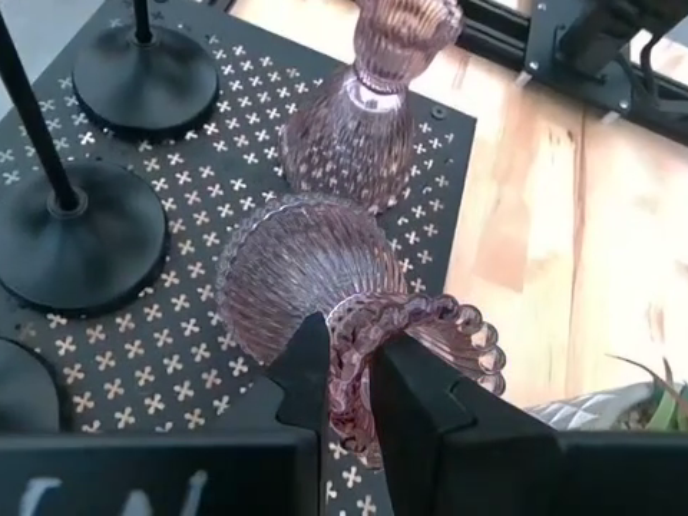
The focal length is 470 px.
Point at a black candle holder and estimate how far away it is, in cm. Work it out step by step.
Position in the image: (144, 70)
Edges: (98, 34), (191, 128)
Size in the image = sqrt((191 - 98)**2 + (128 - 34)**2) = 132 px
Actual size ~ 6.2 cm
Depth = focal length * actual size / size in the image = 470 * 6.2 / 132 = 22.1 cm
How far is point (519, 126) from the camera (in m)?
0.47
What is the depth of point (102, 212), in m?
0.18
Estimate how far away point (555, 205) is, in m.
0.44
